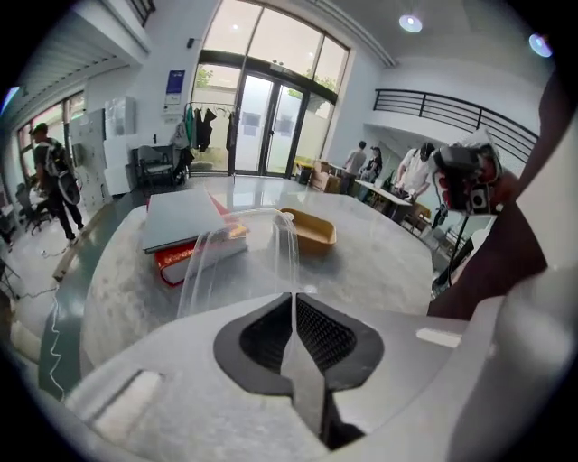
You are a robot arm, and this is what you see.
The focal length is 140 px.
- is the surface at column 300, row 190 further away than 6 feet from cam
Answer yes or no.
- Yes
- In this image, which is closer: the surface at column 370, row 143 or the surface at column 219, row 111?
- The surface at column 219, row 111
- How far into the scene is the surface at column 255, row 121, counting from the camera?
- 8.3 feet
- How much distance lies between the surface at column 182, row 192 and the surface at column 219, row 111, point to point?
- 10.0 feet
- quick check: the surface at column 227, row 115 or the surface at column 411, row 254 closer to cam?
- The surface at column 411, row 254
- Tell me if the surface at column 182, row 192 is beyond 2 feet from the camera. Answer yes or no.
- No
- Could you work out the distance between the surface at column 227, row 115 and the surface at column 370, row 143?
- 15.0 feet
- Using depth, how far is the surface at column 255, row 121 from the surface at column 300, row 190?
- 6.3 feet
